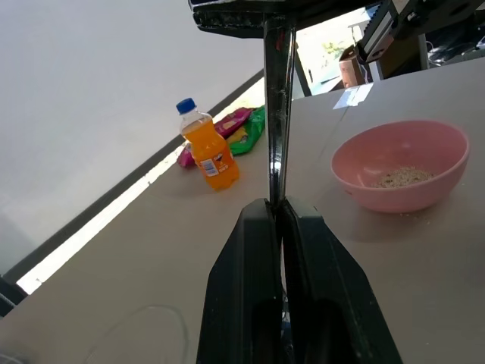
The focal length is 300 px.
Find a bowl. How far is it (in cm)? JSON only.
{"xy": [436, 149], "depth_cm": 32.2}
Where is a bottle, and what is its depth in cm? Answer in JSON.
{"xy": [207, 147], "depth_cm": 49.5}
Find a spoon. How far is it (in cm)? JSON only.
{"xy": [277, 113], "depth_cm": 9.1}
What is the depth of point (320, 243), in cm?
6.9
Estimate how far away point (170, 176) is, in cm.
68.9
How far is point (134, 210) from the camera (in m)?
0.618
